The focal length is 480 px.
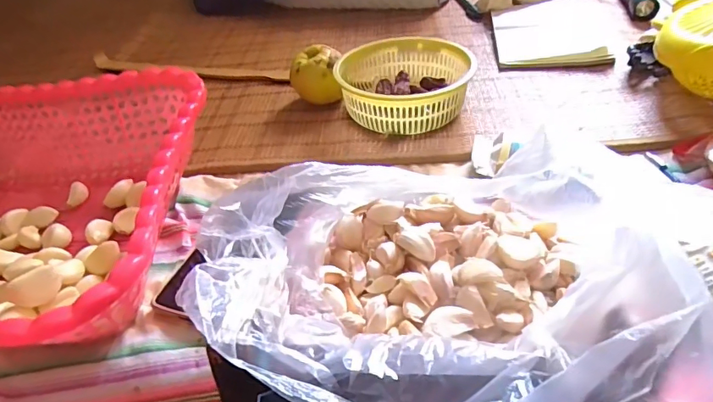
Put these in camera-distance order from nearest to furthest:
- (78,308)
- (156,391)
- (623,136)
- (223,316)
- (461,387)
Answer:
(461,387)
(223,316)
(78,308)
(156,391)
(623,136)

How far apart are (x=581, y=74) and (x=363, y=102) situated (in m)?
0.276

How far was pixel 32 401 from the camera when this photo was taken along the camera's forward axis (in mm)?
347

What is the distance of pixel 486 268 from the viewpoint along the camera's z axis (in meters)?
0.333

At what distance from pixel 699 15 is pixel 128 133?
1.974ft

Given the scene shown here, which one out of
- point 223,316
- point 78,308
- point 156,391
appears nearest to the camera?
point 223,316

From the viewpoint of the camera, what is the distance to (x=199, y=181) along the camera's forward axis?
494 mm

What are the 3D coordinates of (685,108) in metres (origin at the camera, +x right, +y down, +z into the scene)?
(0.333, -0.093, 0.483)

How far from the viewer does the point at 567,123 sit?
0.501 m

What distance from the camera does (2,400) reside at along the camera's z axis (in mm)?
349

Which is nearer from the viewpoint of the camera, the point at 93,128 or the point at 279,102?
the point at 93,128

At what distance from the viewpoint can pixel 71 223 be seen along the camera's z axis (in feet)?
1.523

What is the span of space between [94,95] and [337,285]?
328 mm

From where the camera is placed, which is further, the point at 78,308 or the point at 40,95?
the point at 40,95

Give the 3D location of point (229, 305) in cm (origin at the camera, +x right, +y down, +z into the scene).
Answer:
(-6.7, 5.5, 25.1)

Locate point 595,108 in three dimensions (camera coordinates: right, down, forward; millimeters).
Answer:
(258, -100, 514)

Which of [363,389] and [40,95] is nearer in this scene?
[363,389]

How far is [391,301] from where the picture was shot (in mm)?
343

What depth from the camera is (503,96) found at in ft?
1.833

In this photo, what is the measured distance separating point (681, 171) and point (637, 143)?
47 millimetres

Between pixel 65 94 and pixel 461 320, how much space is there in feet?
1.453

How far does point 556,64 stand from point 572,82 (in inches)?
2.02

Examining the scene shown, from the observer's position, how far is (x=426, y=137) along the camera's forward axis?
508mm
